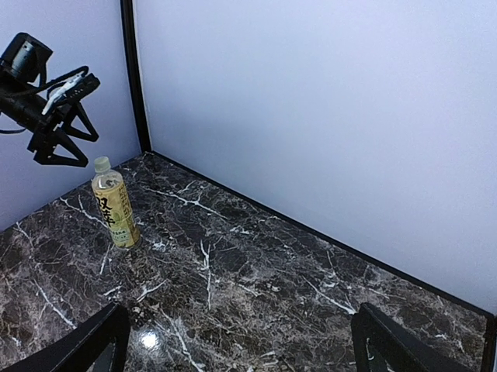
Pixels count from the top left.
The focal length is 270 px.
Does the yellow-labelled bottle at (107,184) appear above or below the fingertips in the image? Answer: In the image, the yellow-labelled bottle at (107,184) is above the fingertips.
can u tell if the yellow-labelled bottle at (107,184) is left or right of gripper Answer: Left, judging by the image.
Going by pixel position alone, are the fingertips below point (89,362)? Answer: No.
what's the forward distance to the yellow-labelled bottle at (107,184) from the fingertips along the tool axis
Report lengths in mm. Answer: About 335 mm.
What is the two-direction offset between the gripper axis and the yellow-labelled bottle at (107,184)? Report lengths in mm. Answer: Go 242 mm to the left and 98 mm down.
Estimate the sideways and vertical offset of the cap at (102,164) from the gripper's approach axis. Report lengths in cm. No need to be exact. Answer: The in-plane displacement from the gripper axis to the cap at (102,164) amounts to 24 cm to the left and 6 cm down.
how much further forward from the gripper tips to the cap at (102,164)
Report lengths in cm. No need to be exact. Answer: 34 cm forward.
